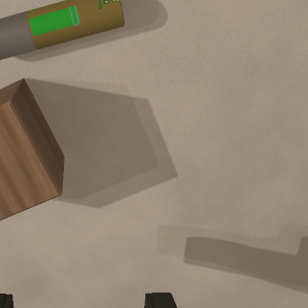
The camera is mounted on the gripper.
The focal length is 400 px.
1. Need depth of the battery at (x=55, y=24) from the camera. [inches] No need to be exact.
around 6 inches
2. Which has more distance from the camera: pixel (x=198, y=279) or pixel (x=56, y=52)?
pixel (x=198, y=279)
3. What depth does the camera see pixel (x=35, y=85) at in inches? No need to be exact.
around 6 inches
